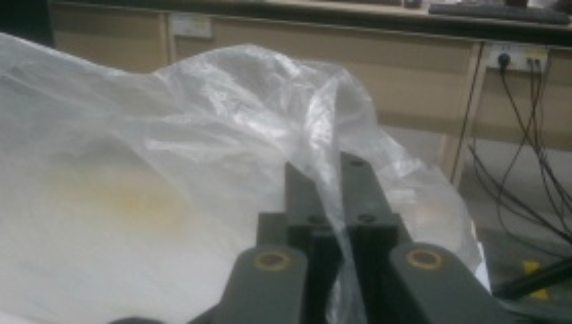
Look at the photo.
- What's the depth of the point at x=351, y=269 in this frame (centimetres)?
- About 8.2 centimetres.
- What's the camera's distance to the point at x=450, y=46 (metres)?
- About 1.526 metres.
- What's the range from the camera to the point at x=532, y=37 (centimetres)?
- About 110.7 centimetres.
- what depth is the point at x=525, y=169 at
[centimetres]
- About 178.1 centimetres.
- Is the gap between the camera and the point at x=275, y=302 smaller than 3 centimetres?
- No.
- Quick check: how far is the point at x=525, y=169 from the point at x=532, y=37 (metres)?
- About 0.830 metres.
